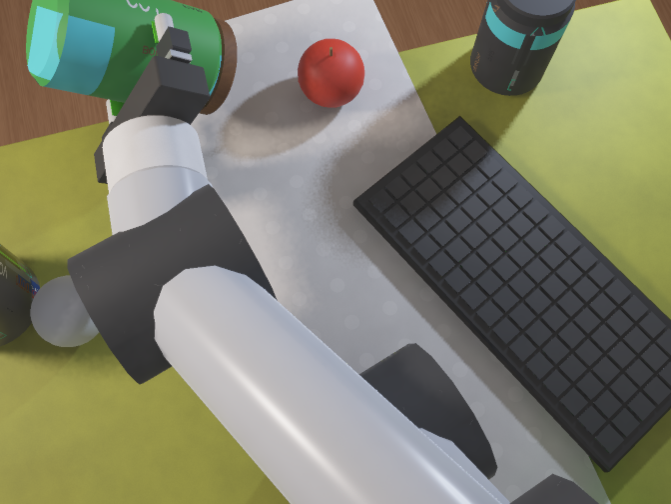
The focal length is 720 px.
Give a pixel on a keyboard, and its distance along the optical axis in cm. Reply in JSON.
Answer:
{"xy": [534, 291], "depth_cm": 60.1}

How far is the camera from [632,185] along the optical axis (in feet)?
2.143

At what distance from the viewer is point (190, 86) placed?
50.9 centimetres

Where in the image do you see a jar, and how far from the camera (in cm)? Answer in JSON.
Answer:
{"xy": [121, 46], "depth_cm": 53.4}

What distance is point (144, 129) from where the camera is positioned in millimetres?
509

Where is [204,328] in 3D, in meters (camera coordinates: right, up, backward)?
(-0.076, -0.044, -0.420)

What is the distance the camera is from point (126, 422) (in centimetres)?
58.2

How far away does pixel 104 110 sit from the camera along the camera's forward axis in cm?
147.1

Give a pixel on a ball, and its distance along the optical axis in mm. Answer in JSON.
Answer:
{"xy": [61, 314], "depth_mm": 555}

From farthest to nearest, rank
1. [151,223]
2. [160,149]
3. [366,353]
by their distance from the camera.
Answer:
1. [366,353]
2. [160,149]
3. [151,223]

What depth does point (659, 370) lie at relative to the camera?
582 millimetres

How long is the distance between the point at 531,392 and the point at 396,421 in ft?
0.827

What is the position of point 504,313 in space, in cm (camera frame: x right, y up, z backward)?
(14.0, -5.1, -59.8)

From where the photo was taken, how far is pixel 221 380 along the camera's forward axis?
40.3cm

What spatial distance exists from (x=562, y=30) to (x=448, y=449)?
1.240 ft

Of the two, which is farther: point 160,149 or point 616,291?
point 616,291

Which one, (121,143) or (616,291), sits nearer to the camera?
(121,143)

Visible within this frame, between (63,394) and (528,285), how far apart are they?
391 mm

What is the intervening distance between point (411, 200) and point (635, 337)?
8.51 inches

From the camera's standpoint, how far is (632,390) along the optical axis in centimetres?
57.4
